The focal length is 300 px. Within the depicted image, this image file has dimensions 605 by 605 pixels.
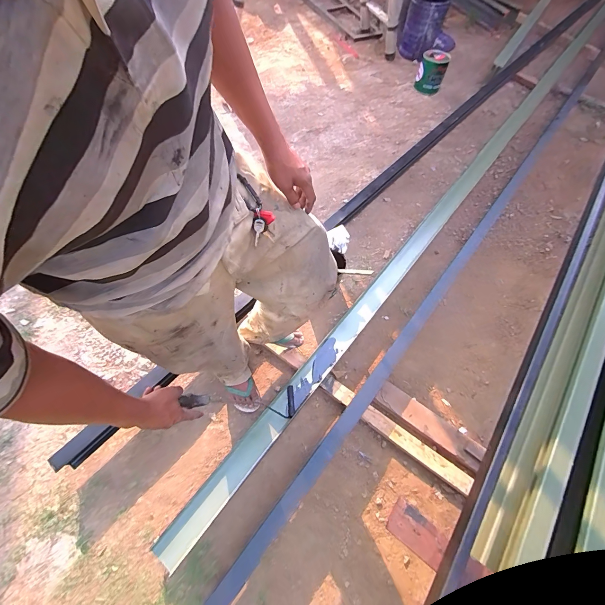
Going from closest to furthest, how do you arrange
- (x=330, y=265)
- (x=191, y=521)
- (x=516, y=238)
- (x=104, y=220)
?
(x=104, y=220) → (x=330, y=265) → (x=191, y=521) → (x=516, y=238)

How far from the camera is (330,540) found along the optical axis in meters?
0.997

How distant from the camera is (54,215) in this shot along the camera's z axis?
19.6 centimetres

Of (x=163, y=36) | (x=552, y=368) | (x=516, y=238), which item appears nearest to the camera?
(x=163, y=36)

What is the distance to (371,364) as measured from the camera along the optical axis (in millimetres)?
1245

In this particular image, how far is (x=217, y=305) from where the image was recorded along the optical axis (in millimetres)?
572

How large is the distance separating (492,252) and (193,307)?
5.300ft

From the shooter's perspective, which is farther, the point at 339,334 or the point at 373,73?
the point at 373,73

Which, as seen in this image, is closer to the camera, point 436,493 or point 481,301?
point 436,493

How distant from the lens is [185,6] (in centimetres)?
20.2

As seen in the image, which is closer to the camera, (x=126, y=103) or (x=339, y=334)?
(x=126, y=103)

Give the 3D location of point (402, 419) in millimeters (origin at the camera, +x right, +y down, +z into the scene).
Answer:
(378, 442, 1131)

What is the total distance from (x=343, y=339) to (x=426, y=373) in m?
0.381

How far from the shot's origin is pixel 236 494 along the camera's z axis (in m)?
1.030

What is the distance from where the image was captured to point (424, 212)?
5.301ft

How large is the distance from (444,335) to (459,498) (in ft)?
2.043

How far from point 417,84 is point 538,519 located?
2534mm

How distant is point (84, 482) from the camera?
102.6 centimetres

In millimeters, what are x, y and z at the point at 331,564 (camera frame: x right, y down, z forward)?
(93, 855, 974)

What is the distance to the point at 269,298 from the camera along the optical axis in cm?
73.9

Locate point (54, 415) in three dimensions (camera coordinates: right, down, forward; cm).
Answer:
(-31.6, 14.4, 38.1)

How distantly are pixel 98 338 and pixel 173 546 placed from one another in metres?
0.855

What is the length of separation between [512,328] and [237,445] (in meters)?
1.279
